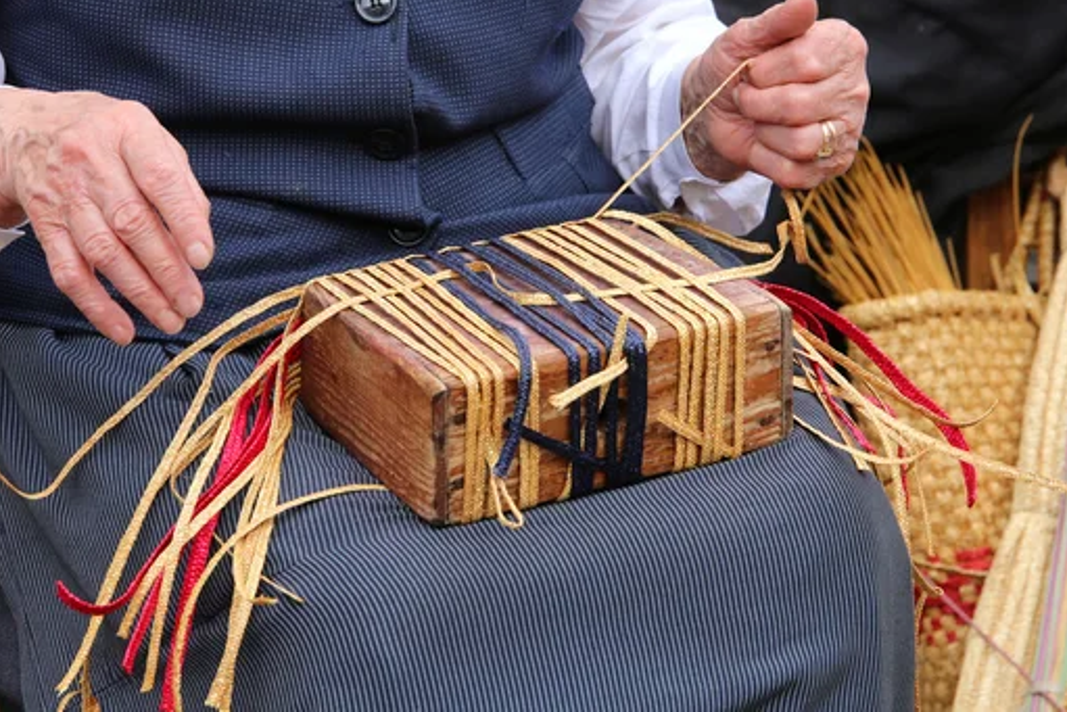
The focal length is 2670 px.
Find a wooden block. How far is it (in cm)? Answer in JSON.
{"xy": [435, 397], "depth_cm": 139.9}
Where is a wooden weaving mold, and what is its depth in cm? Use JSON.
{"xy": [564, 406], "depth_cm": 144.5}
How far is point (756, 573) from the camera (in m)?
1.48
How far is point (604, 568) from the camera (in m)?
1.44
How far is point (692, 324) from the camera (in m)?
1.47
